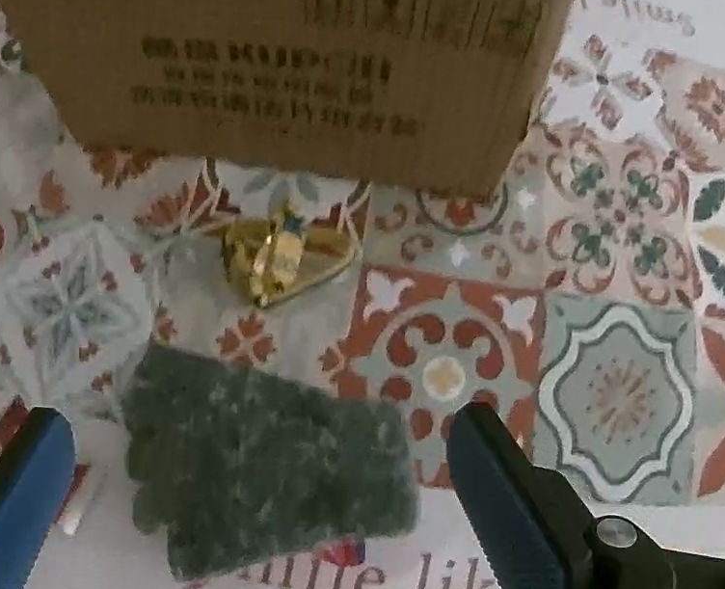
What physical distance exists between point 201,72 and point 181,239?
92mm

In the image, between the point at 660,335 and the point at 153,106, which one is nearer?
the point at 153,106

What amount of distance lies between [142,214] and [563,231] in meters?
0.223

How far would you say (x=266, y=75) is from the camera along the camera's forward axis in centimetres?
23.1

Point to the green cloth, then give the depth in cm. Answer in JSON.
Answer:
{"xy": [269, 468], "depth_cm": 20.7}

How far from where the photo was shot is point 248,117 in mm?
261

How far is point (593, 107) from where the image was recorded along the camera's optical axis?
33.4 cm

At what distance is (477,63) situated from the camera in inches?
8.12

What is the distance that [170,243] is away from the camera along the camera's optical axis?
29.0 centimetres

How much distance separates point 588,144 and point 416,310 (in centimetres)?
14.9

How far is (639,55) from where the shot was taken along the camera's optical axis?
0.354 meters

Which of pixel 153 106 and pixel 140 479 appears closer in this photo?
pixel 140 479

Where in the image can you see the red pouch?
(8,424)

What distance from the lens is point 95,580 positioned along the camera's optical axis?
230 millimetres

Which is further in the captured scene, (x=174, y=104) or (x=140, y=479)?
(x=174, y=104)

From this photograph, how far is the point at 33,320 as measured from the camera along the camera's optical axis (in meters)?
0.271

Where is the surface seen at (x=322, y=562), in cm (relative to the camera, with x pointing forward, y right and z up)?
(24.1, -1.4, -11.7)

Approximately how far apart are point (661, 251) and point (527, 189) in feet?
0.281

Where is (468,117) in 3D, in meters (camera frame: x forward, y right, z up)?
(0.238, 0.046, 0.073)
